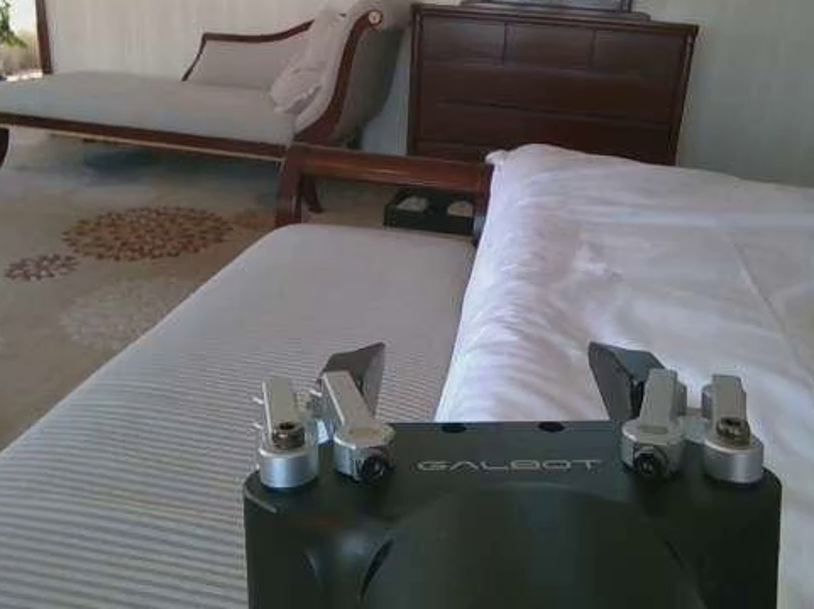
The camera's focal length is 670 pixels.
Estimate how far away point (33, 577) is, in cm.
57.1
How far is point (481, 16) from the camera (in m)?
2.786
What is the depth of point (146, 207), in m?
2.764
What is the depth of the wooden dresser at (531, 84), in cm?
283.3
